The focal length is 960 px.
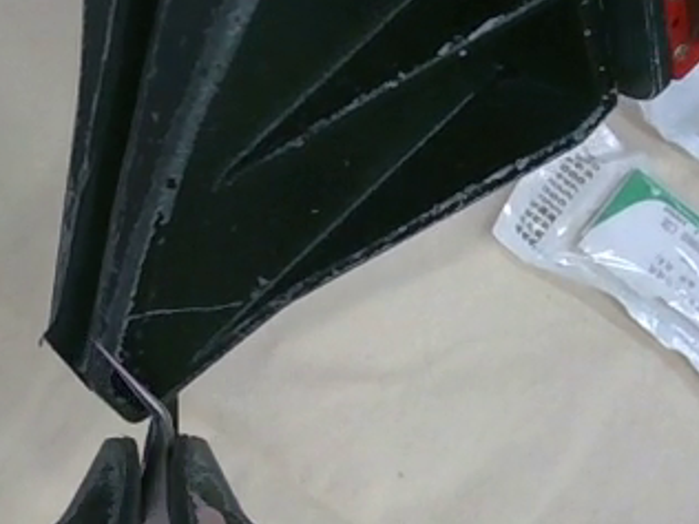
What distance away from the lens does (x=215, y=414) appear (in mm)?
318

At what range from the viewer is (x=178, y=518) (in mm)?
105

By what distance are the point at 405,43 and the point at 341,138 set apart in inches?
0.56

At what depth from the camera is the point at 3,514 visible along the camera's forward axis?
0.974 feet

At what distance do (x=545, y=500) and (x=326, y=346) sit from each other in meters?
0.091

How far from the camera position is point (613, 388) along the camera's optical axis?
349mm

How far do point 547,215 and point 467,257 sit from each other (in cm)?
3.2

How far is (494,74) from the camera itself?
0.455 ft

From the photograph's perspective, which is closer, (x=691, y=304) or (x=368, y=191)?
(x=368, y=191)

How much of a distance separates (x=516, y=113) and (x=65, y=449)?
0.219 m

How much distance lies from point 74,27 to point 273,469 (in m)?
0.168

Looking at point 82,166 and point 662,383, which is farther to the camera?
point 662,383

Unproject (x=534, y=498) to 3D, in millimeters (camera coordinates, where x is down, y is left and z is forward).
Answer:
(81, -61, 337)

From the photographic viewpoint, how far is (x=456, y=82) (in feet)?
0.449

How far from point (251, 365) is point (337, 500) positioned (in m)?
0.054

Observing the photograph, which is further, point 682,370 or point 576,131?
point 682,370

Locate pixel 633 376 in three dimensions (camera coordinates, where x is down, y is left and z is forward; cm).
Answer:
(4.1, -9.6, 35.2)

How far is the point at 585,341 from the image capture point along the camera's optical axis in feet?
1.148

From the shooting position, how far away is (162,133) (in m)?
0.113

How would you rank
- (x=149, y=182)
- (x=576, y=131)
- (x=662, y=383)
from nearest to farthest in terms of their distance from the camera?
(x=149, y=182), (x=576, y=131), (x=662, y=383)

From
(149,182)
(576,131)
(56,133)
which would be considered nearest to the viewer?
(149,182)

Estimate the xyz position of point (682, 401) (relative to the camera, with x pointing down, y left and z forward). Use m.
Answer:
(0.049, -0.113, 0.354)

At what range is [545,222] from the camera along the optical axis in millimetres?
352
